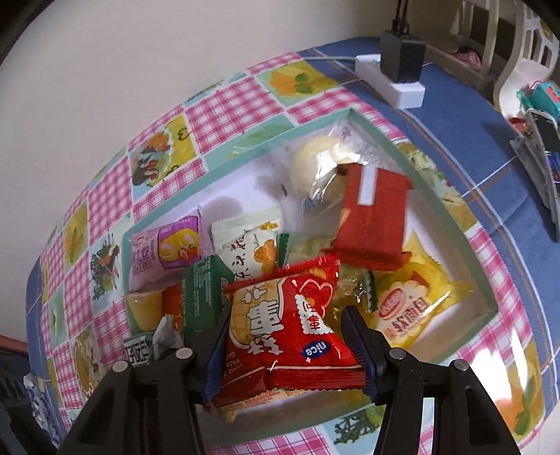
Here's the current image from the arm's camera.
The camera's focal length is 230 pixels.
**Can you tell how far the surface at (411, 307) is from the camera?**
about 10.6 cm

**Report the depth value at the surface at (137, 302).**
about 17.0 cm

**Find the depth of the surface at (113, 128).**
about 30.7 cm

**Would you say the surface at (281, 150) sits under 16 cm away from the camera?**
no

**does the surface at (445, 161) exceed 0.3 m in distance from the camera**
no

